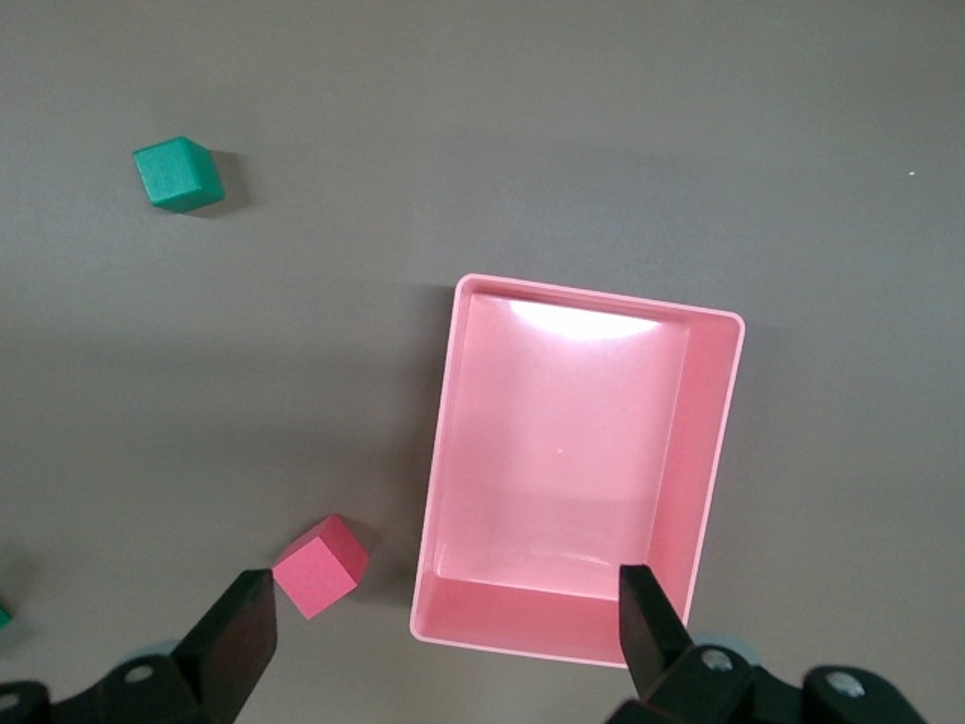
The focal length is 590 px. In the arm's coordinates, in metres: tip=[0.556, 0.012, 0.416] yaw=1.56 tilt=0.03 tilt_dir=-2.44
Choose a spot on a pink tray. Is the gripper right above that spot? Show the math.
Pink tray: pixel (588, 398)
Where the gripper would land: (478, 384)
Gap right in the image ≈ 0.109 m
Gap up in the image ≈ -0.017 m
Image right, in the arm's axes = (cos(yaw), sin(yaw)) = (cos(1.56), sin(1.56)) = (0.011, 1.000)
Image up, in the arm's axes = (-sin(yaw), cos(yaw)) = (-1.000, 0.011)
Move = gap right × image right + gap up × image up = 0.109 × (0.011, 1.000) + (-0.017) × (-1.000, 0.011) = (0.018, 0.109) m
Goal = tip + move = (0.556, 0.012) + (0.018, 0.109) = (0.574, 0.121) m
Distance to move = √(0.018² + 0.109²) = 0.110 m
Lined up (within 0.02 m)? 0.110 ≥ 0.02, so no
